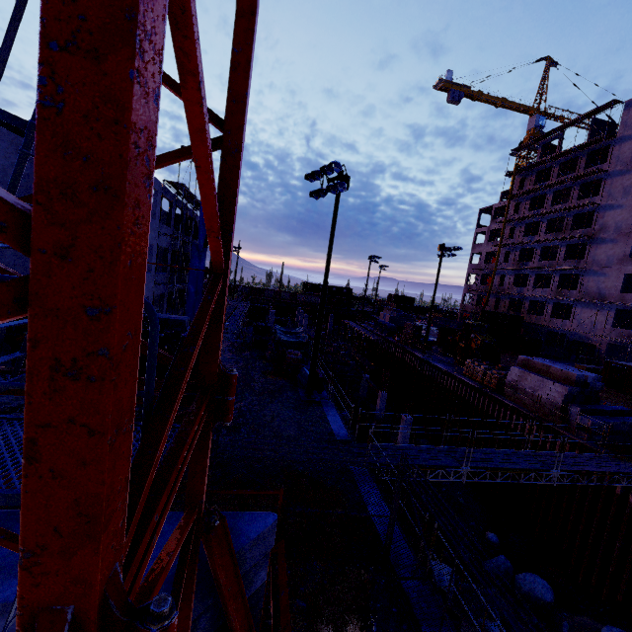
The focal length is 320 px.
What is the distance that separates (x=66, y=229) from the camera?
2.26ft

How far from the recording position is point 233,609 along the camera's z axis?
401cm

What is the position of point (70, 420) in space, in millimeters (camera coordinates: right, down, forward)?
(-576, 245, 742)

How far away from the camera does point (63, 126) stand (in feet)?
2.17

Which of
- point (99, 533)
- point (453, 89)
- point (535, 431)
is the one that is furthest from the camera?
point (453, 89)

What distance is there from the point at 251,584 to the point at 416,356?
29760 millimetres

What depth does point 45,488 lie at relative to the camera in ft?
2.47

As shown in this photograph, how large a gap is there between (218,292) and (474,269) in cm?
6510

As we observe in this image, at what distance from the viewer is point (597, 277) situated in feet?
127

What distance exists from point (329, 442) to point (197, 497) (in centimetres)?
974

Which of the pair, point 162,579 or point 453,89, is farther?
point 453,89

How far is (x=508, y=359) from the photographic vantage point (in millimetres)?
37188

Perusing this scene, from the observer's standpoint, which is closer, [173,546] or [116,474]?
[116,474]

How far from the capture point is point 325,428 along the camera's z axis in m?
13.4

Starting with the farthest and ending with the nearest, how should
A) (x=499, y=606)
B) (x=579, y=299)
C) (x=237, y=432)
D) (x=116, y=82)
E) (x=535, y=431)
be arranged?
(x=579, y=299), (x=535, y=431), (x=237, y=432), (x=499, y=606), (x=116, y=82)

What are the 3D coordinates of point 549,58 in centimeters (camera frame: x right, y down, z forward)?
(4804, -5291, 6500)

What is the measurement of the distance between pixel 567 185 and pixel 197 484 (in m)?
58.4

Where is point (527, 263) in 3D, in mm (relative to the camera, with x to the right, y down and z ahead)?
(33034, -8239, 49281)

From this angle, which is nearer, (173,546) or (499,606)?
(173,546)

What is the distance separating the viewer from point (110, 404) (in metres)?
0.76

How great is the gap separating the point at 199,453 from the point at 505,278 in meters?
60.8

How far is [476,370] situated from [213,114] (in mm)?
26469

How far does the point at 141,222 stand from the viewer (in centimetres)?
81
